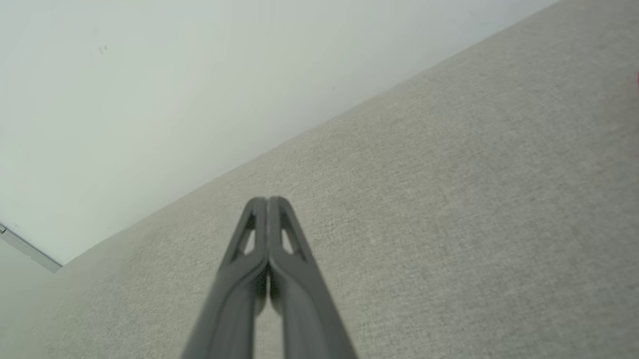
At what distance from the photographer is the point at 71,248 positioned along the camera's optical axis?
0.944m

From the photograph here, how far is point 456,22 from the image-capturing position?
0.594 m

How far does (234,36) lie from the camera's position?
1.952 feet

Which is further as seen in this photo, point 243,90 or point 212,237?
point 243,90

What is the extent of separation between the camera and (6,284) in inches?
34.27

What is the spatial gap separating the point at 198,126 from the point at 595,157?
2.024 ft

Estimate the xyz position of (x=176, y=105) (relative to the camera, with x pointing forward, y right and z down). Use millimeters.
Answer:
(668, -276, -144)

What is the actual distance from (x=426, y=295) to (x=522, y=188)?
0.315 ft

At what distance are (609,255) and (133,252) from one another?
1.683 ft

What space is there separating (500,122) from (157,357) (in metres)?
0.350

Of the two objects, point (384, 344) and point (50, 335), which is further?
point (50, 335)

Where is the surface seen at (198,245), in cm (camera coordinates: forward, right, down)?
(39.8, -13.9, 7.6)

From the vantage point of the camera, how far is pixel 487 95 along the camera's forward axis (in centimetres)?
34.3

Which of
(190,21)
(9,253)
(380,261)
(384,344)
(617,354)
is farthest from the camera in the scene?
(9,253)

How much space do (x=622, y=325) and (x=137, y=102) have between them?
0.728m

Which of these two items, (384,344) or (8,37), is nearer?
(384,344)

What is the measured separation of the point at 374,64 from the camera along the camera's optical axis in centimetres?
62.9

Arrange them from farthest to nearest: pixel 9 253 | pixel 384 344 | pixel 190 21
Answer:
1. pixel 9 253
2. pixel 190 21
3. pixel 384 344

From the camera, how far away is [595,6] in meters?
0.373

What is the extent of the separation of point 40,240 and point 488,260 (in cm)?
116.2

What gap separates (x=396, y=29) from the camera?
0.598 meters

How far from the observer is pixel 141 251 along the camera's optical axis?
469 millimetres

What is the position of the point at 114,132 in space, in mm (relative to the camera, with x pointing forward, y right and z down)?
(702, -430, -101)
